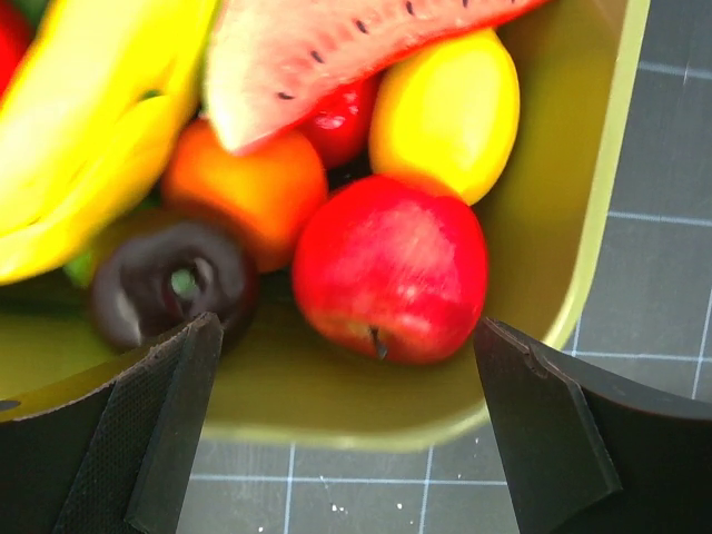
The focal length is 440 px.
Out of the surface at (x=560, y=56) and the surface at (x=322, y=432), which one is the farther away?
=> the surface at (x=560, y=56)
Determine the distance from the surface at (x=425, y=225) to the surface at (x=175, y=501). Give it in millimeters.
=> around 112 mm
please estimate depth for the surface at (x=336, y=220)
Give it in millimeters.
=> around 159 mm
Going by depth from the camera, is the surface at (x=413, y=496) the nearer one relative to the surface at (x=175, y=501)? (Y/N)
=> N
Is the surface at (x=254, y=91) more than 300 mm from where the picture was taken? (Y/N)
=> N
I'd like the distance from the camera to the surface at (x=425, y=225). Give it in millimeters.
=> around 155 mm
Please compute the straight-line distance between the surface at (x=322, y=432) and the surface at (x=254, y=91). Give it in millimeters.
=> around 119 mm
